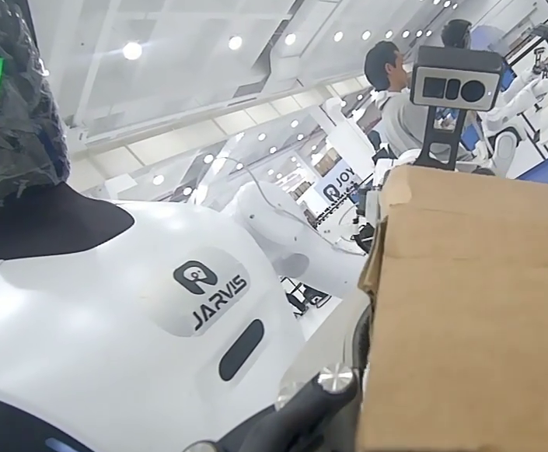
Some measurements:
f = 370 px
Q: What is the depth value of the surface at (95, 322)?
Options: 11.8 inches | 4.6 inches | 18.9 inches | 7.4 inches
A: 11.8 inches
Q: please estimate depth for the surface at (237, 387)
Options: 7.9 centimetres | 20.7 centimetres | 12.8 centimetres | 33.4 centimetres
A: 33.4 centimetres
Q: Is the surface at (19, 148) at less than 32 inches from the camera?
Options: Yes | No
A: Yes
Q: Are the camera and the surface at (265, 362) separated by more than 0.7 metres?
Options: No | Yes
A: No
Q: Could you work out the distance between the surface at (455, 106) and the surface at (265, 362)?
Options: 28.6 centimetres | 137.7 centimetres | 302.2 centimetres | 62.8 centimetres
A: 28.6 centimetres
